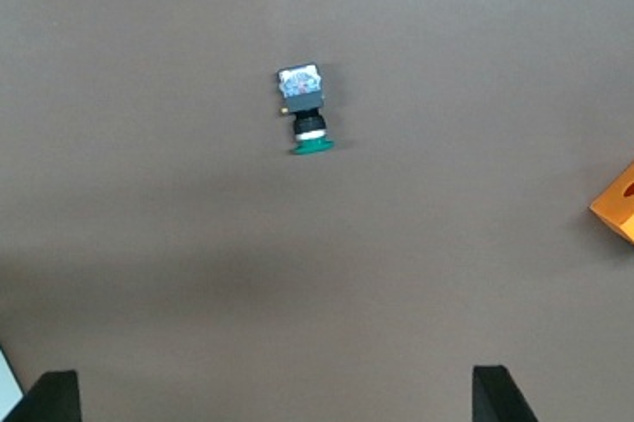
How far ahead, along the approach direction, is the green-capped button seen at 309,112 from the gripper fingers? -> approx. 0.439 metres
